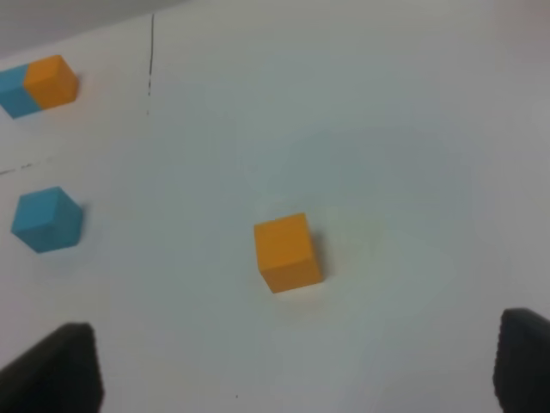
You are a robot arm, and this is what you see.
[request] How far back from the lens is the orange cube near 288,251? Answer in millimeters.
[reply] It's roughly 323 millimeters from the lens.
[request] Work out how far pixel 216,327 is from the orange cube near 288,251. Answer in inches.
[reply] My estimate is 2.8 inches.
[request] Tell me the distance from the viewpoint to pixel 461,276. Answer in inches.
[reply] It's 12.8 inches away.
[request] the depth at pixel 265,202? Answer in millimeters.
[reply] 393 millimeters.
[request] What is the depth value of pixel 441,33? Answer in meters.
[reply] It's about 0.468 meters away.
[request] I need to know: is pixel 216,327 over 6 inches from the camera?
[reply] yes
